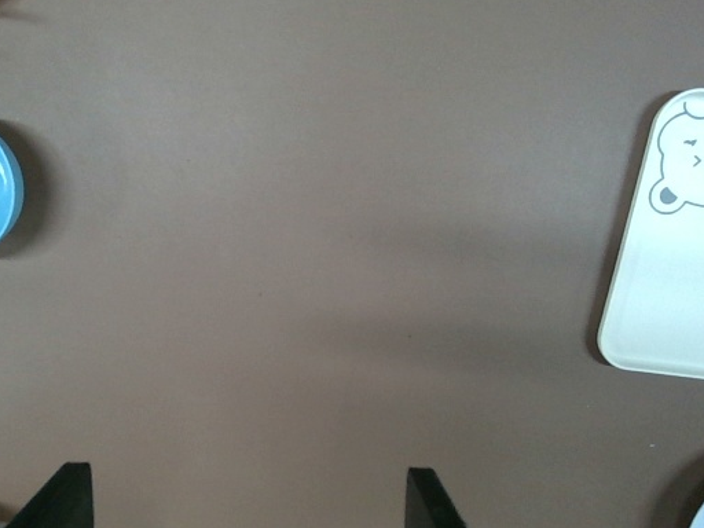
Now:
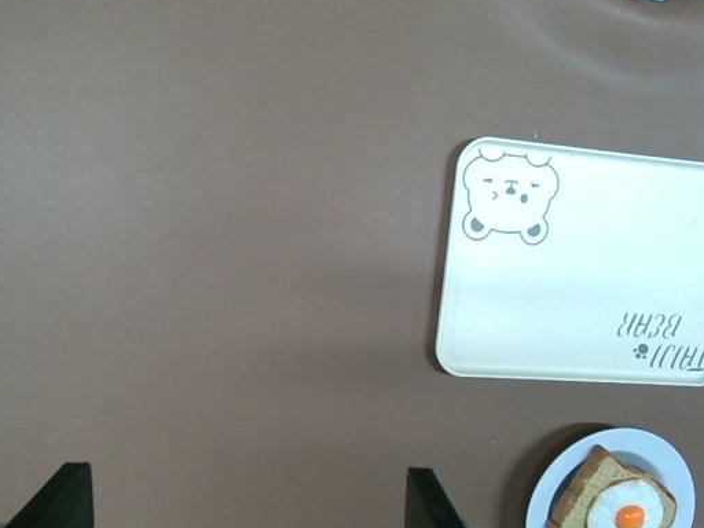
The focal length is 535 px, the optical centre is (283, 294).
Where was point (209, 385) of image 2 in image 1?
[340, 356]
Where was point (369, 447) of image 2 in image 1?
[507, 436]
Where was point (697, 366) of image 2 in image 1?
out of view
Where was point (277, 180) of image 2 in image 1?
[433, 136]
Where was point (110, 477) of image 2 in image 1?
[233, 439]
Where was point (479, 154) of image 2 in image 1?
[683, 110]
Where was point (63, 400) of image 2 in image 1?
[192, 358]
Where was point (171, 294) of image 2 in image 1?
[307, 257]
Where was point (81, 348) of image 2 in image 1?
[212, 307]
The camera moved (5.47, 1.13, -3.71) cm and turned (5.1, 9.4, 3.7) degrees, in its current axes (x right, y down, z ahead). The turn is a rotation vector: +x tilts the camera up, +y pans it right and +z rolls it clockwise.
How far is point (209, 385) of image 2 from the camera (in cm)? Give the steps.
In image 1: (340, 356)
Lens distortion: small
Corrected for the turn = (340, 356) rotated by (-5.1, -9.4, -3.7) degrees = (258, 404)
Shift in x = 258 − 209 = 49 px
Pixels from centre = 258 − 283 = -25 px
Depth = (focal length × move right − pixels from centre × move ahead) ÷ shift = (535 × 5.47 − (-25) × (-3.71)) ÷ 49 = (2926.45 − 92.75) ÷ 49 = 2833.7 ÷ 49 = 57.8 cm
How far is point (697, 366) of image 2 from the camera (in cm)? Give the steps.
In image 1: out of view, so can't triangulate
Depth by eye ≈ 65.1 cm
